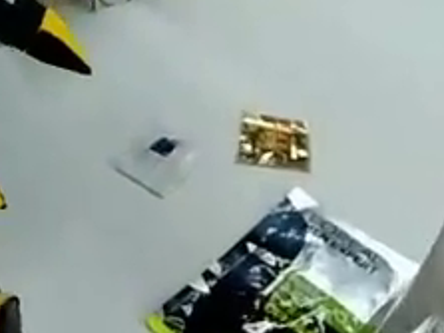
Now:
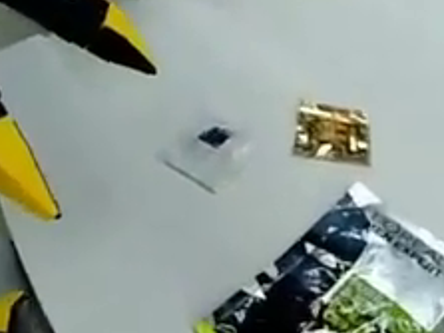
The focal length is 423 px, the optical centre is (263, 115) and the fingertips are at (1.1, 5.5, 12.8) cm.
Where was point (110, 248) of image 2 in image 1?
[67, 248]
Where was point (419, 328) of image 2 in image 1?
[355, 319]
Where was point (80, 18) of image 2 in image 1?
[19, 23]
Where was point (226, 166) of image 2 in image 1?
[173, 173]
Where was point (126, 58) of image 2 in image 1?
[63, 60]
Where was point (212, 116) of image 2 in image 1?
[162, 127]
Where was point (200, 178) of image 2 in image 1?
[149, 184]
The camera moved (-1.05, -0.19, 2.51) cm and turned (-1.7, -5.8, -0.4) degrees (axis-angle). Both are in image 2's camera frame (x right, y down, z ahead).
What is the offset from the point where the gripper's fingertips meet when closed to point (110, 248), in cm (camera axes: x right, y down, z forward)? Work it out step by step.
Same point in image 1: (67, 248)
Lens distortion: too large to triangulate
Estimated depth: about 26.4 cm
Right of the camera: about -10.4 cm
Down from the camera: about 9.0 cm
From the fingertips = (right, down, depth) - fingertips = (-10.4, 9.0, 26.4) - (1.1, 5.5, 12.8) = (-11.5, 3.5, 13.6) cm
Is that point where the fingertips would close? no
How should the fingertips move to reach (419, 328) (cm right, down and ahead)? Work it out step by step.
Same point in image 1: (355, 319)
Lens distortion: too large to triangulate
Estimated depth: about 22.1 cm
Right of the camera: about 9.5 cm
Down from the camera: about 12.9 cm
From the fingertips = (right, down, depth) - fingertips = (9.5, 12.9, 22.1) - (1.1, 5.5, 12.8) = (8.4, 7.4, 9.3) cm
Is that point where the fingertips would close? no
